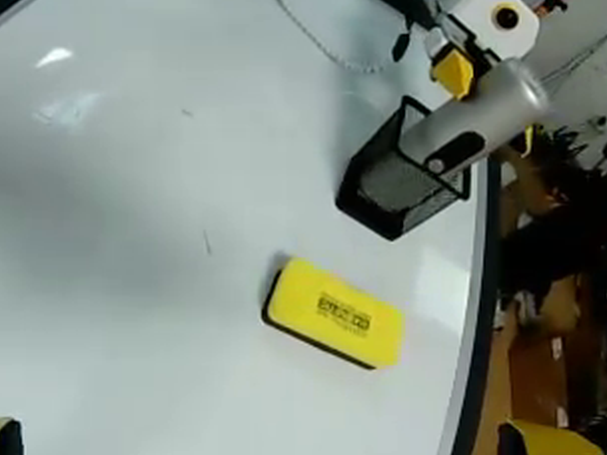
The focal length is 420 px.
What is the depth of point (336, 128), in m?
0.420
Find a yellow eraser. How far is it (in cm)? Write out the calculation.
Location: (310, 306)
Opposite edges: (322, 347), (351, 288)
Span in pixels = √((351 − 322)² + (347 − 288)²) = 66 px
True span ≈ 5.0 cm
Distance from the camera = focal length × true span ÷ span in pixels = 420 × 5.0 ÷ 66 = 31.8 cm
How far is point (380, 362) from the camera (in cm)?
30.3
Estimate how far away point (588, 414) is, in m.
1.492
